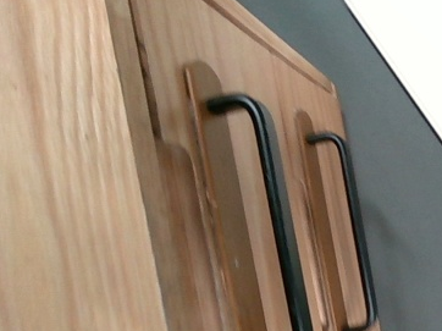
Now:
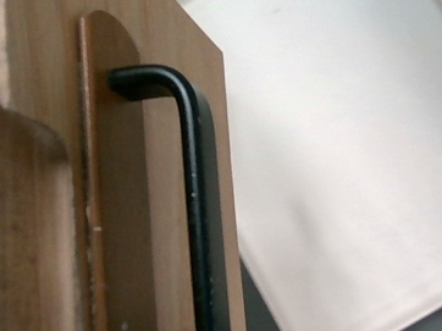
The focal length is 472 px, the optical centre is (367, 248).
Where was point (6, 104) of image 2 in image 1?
moved
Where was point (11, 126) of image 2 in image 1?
moved
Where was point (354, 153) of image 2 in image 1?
out of view
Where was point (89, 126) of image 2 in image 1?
moved
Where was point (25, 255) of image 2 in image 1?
moved
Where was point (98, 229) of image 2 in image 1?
moved
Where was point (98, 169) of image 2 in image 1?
moved
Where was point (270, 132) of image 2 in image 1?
out of view
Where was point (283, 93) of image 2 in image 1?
out of view
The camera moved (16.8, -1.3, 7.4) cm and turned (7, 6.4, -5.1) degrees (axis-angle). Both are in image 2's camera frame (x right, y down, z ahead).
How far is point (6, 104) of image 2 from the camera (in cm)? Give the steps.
Same point in image 1: it moved, so can't triangulate
Estimated depth: about 12.0 cm
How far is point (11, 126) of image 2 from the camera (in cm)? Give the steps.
Same point in image 1: it moved, so can't triangulate
Estimated depth: about 12.5 cm
